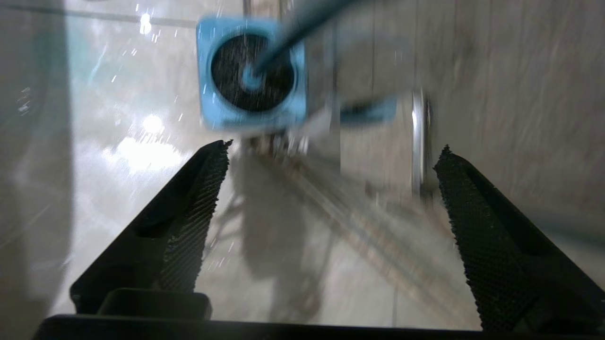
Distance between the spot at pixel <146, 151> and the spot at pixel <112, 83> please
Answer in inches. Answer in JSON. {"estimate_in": 3.9}
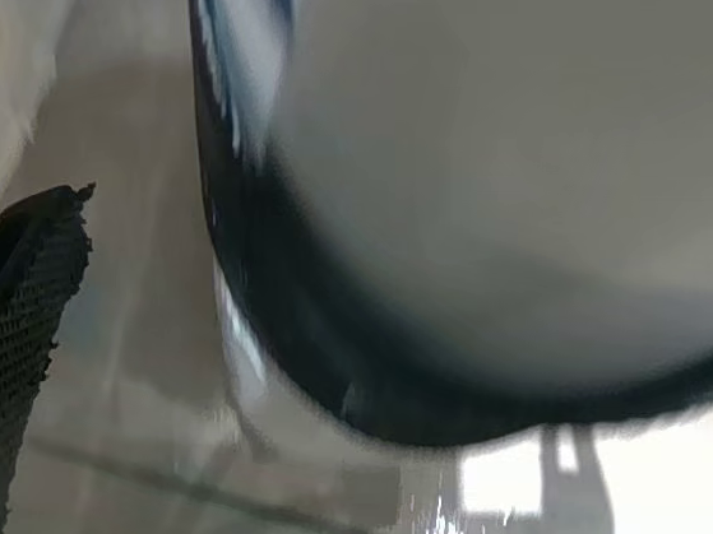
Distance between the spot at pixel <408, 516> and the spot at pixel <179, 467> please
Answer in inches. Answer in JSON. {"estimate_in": 2.7}
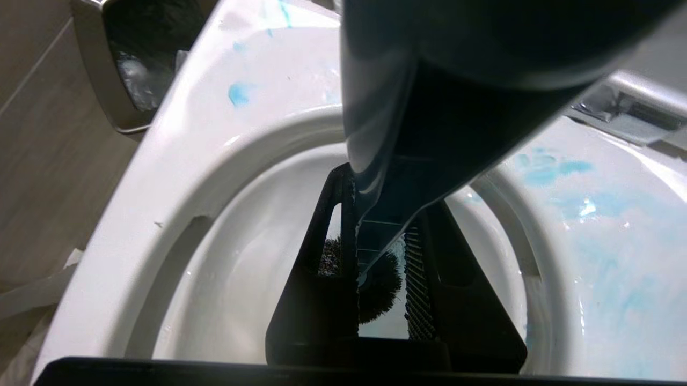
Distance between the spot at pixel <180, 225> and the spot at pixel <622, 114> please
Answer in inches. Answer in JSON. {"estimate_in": 11.9}
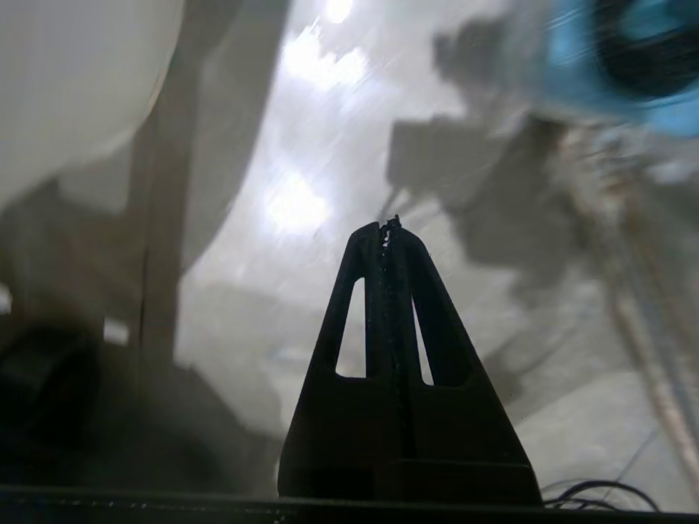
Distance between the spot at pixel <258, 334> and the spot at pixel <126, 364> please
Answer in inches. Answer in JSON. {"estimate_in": 6.5}
